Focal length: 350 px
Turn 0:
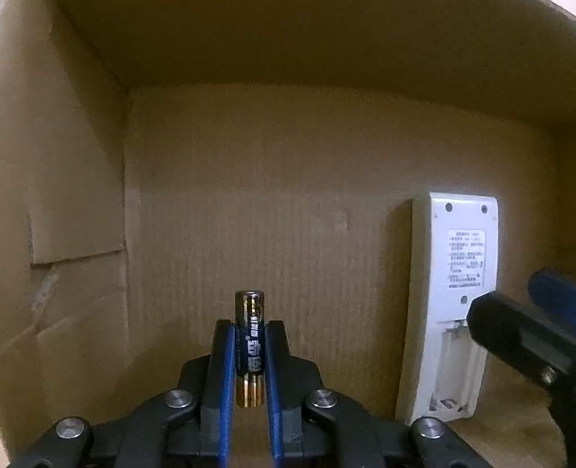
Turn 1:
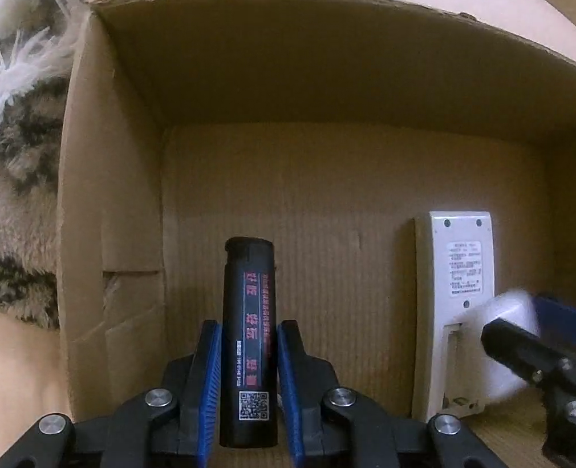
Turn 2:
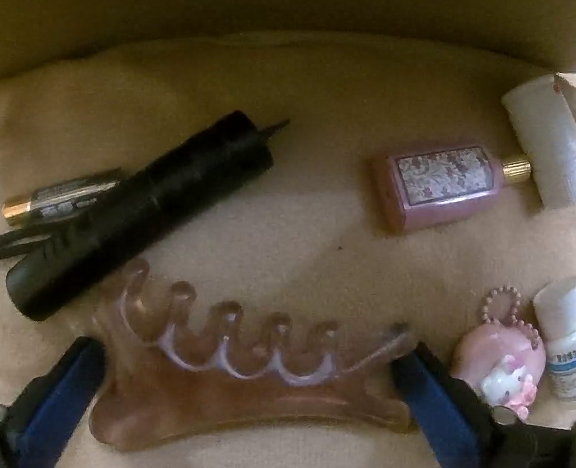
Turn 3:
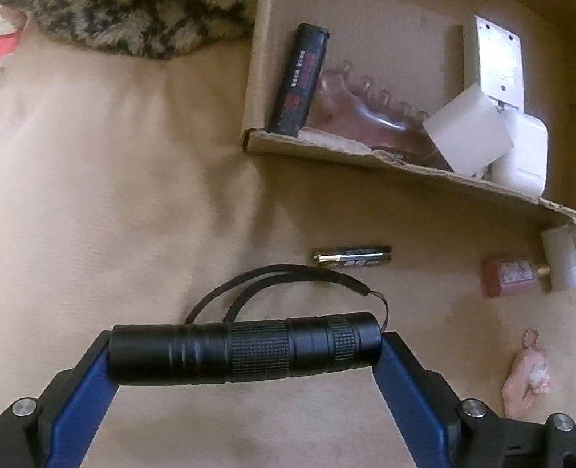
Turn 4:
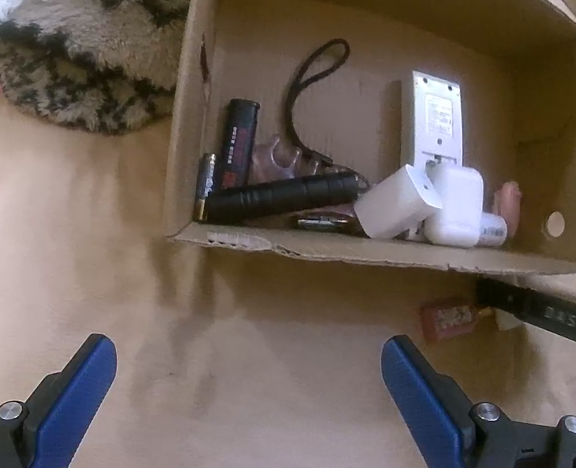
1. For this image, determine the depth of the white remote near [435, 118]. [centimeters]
22.4
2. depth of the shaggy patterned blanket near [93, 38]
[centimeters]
16.6
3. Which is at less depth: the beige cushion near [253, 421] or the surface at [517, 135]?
beige cushion near [253, 421]
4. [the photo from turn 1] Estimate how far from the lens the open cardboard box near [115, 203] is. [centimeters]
10.8
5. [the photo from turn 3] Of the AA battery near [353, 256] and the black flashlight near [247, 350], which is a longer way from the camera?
AA battery
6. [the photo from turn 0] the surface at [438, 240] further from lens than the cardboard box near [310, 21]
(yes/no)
Yes.
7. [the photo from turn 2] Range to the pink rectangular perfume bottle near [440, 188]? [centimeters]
9.6
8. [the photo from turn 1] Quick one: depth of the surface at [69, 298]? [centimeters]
7.4
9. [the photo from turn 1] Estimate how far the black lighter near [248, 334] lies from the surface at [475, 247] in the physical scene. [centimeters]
13.5
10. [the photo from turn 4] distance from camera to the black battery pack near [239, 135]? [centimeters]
21.0
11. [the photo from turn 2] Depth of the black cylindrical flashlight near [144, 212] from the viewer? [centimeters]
8.5
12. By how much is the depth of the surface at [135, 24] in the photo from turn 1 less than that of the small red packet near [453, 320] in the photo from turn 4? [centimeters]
12.9
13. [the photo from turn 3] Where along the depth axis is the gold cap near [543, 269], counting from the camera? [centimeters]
20.8
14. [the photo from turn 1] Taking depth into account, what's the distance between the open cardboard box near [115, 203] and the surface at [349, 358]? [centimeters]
14.0
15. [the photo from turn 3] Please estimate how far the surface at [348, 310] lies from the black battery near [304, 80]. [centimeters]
12.7
